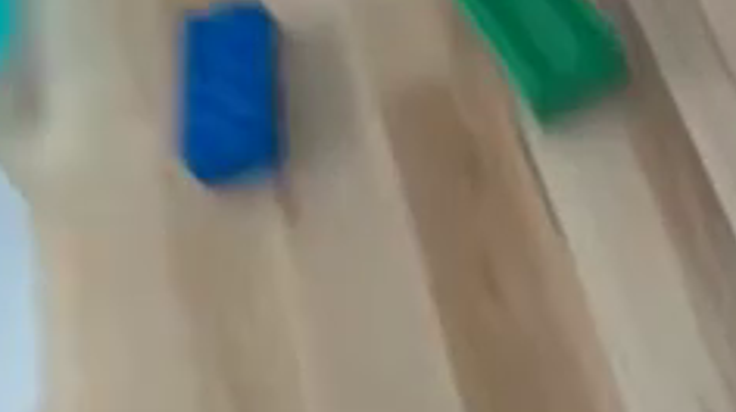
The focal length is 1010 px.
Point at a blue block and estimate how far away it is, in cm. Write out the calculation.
Pixel: (235, 145)
Edge pixels: (185, 90), (279, 90)
Span in the image = 279 - 185 = 94 px
True span ≈ 3.4 cm
Depth = focal length · true span / span in the image = 1010 · 3.4 / 94 = 36.5 cm
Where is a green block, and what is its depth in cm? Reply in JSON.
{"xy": [547, 32], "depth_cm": 30.4}
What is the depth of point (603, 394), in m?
0.278
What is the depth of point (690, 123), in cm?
29.5
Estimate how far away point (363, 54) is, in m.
0.357
